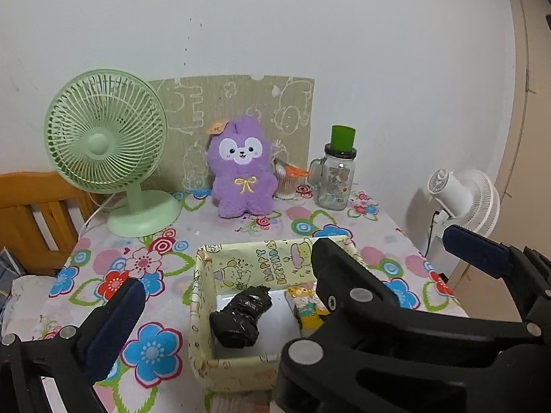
[request] Setting something down next to the purple plush toy near (x=241, y=170) but not between the green desk fan near (x=107, y=147) and the purple plush toy near (x=241, y=170), which side of the purple plush toy near (x=241, y=170) should it go, right or left?
[reply] right
[request] A mislabeled point sits on the green desk fan near (x=107, y=147) although it was supposed to mark the purple plush toy near (x=241, y=170). Is the mistake an offset to the left or right?
[reply] left
[request] Treating the picture as a map oriented with south at the top, which is further south: the small cartoon-printed soft pack near (x=305, y=306) or the green desk fan near (x=107, y=147)?
[reply] the green desk fan
